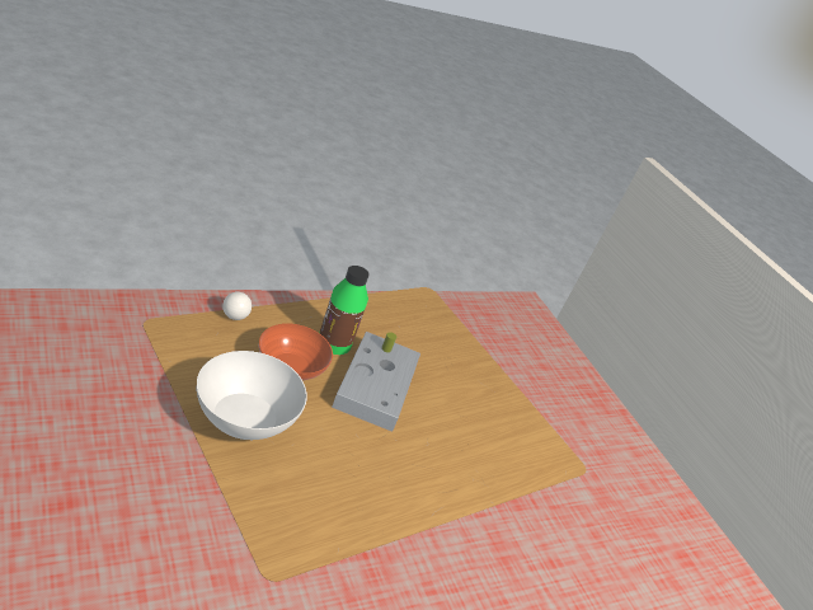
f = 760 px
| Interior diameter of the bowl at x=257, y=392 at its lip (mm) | 128 |
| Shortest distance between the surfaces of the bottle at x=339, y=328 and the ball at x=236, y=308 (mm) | 101 |
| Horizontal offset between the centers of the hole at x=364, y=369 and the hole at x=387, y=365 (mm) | 38 |
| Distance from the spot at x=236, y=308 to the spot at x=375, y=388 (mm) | 223 |
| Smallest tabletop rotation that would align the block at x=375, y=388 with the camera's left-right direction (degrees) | 77 |
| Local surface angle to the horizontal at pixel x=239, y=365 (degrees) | 65 |
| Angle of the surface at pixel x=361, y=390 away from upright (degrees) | 90 |
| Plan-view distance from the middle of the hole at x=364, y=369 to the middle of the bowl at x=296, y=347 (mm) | 97 |
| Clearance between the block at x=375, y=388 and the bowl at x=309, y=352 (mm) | 25 |
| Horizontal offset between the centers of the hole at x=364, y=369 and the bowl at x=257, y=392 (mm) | 181 |
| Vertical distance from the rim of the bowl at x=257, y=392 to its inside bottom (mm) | 47 |
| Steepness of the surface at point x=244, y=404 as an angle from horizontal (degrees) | 0 |
